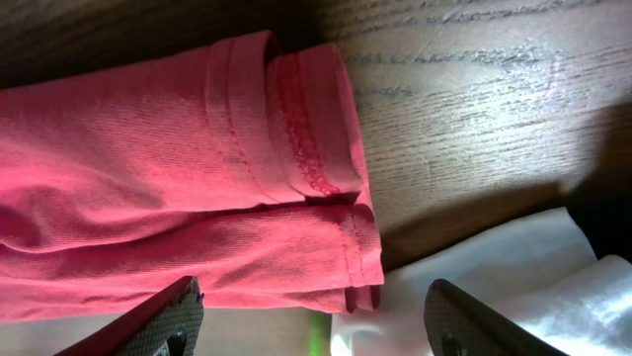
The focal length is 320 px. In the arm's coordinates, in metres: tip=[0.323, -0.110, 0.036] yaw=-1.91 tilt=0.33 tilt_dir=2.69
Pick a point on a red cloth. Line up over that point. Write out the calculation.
Red cloth: at (183, 169)
Where the gripper would land: (315, 228)
Gap right in the picture: about -0.037 m
Gap up in the picture: about 0.030 m
Picture right, in the arm's axes = (cos(yaw), sin(yaw)) = (cos(-1.91), sin(-1.91)) = (-0.333, -0.943)
Picture up, in the arm's axes = (-sin(yaw), cos(yaw)) = (0.943, -0.333)
Move = gap right * picture right + gap up * picture up = -0.037 * (-0.333, -0.943) + 0.030 * (0.943, -0.333) = (0.041, 0.025) m
Target = tip + move = (0.323, -0.110) + (0.041, 0.025) = (0.364, -0.085) m
Length of the move = sqrt(0.041^2 + 0.025^2) = 0.048 m
Lined up before moving (within 0.02 m)? 0.048 >= 0.02, so no
